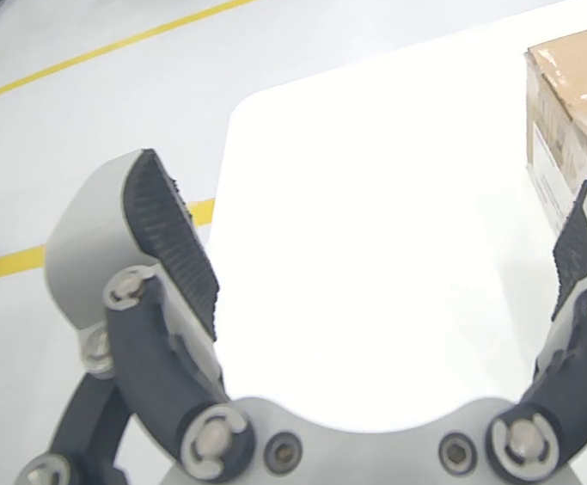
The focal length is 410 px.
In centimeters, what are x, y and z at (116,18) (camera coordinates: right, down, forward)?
(-107.3, -132.8, 244.5)

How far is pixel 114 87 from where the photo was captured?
202.7cm

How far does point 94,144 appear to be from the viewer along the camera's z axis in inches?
72.16

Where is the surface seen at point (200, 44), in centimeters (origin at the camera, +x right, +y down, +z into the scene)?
(-45.9, -94.7, 194.6)

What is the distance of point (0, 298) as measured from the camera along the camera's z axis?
1.584m

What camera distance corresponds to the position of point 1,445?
1289 millimetres

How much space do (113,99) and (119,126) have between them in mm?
240

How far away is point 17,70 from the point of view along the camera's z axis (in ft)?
8.404

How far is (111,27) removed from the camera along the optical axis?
2.406 m

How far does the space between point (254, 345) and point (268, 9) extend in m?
1.904

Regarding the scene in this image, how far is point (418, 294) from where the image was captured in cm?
37.2

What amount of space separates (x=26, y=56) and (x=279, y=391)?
308.0cm

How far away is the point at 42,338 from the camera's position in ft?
4.631

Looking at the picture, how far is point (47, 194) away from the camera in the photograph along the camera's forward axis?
5.778 feet

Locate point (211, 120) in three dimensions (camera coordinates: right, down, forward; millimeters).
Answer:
(-321, -471, 1622)
